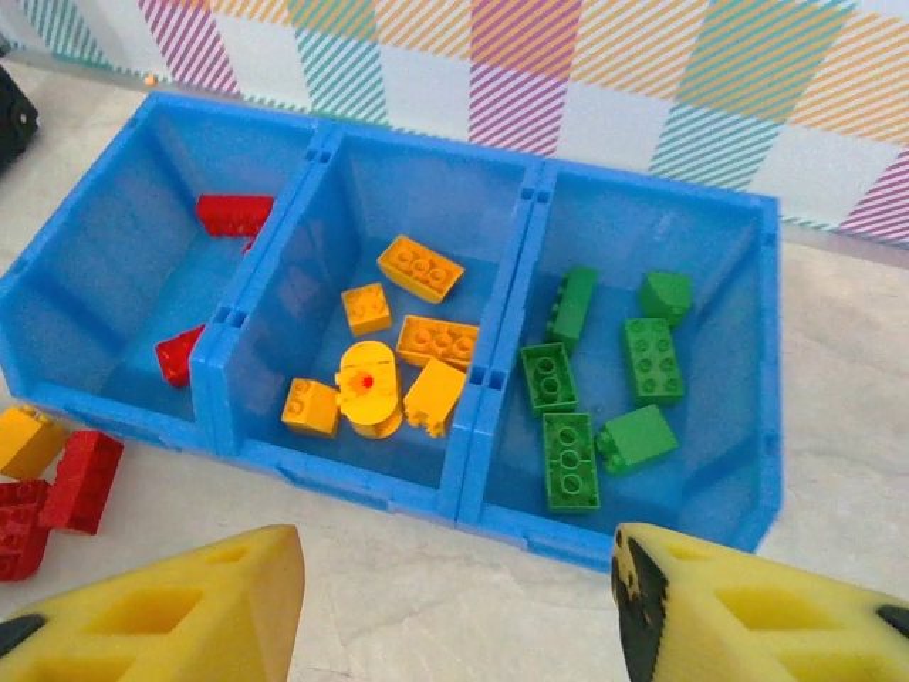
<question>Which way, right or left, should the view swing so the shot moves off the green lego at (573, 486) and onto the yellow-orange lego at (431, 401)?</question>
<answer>left</answer>
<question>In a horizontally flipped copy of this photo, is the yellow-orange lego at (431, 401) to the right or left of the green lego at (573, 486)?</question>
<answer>right</answer>
